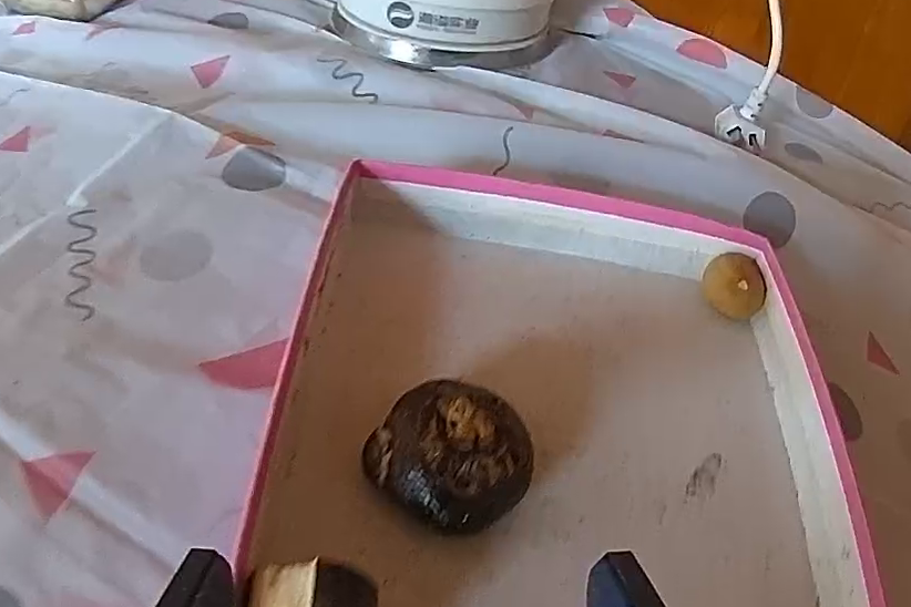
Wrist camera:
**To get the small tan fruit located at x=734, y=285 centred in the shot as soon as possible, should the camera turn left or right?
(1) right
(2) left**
(1) right

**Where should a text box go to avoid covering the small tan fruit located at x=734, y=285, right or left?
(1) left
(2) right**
(1) left

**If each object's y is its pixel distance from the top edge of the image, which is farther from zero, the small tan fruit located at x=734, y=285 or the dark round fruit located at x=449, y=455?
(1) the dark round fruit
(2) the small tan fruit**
(1) the dark round fruit

